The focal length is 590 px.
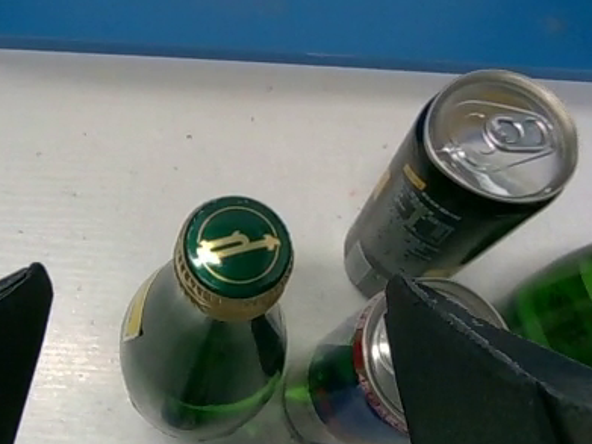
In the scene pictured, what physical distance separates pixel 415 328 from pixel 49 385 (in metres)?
0.220

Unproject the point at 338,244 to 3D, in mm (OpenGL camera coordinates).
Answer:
(24, -13, -346)

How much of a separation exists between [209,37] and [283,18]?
0.175ft

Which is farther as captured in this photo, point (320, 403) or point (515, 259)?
point (515, 259)

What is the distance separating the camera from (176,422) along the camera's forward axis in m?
0.218

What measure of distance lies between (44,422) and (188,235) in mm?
195

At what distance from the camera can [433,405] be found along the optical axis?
0.383 ft

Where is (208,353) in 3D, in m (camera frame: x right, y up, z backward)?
(-0.027, -0.040, -0.179)

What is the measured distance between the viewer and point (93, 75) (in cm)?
35.5

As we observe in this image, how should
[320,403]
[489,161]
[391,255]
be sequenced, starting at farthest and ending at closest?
[391,255] → [320,403] → [489,161]

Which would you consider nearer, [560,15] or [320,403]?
[320,403]

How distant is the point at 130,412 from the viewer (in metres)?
0.285

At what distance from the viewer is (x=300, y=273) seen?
0.334m

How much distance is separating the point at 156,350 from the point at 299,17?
10.92 inches

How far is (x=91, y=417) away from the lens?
28.0 centimetres

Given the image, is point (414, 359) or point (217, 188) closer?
point (414, 359)

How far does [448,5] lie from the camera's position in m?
0.429

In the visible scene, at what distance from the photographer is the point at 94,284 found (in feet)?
1.003

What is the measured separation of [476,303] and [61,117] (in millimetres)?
258

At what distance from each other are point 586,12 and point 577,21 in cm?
1.3

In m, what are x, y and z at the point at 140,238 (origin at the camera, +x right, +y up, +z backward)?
(-0.086, -0.009, -0.321)

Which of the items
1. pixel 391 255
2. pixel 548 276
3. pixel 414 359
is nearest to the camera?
pixel 414 359

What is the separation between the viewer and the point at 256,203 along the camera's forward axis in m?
0.139
